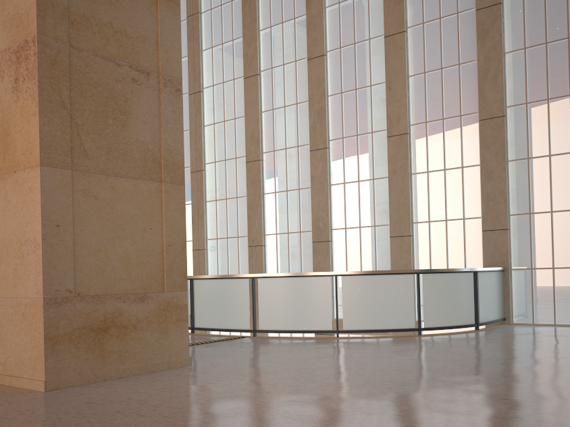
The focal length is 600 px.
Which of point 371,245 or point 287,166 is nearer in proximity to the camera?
point 371,245

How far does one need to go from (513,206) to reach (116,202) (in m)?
12.7

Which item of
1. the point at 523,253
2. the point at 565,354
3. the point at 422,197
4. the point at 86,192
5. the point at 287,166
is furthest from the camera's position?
the point at 287,166

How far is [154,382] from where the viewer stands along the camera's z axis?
31.6 ft

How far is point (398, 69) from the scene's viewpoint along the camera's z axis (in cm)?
2110

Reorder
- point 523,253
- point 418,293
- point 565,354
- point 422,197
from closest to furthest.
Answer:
point 565,354 < point 418,293 < point 523,253 < point 422,197

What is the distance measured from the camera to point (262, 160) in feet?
81.3

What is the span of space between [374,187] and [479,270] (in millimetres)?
5866

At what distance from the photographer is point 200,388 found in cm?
902

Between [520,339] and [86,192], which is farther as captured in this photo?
[520,339]

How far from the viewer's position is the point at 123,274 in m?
10.5

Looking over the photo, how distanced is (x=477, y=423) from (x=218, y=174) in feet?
68.6

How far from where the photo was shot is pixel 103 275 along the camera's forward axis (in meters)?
10.2

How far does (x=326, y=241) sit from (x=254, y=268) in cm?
368

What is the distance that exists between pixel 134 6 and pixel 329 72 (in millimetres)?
12606

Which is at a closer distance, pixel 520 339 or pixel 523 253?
pixel 520 339

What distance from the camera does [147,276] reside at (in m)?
10.9

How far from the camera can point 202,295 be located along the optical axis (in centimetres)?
1762

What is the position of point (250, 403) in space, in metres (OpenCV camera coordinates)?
(-0.47, 2.54, 7.80)

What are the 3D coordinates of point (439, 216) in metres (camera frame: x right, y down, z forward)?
(5.16, 0.12, 19.89)

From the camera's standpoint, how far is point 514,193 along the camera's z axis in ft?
60.5

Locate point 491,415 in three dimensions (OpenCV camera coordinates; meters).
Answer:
(2.43, 2.36, 6.78)

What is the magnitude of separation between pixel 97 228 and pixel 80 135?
1.55 metres
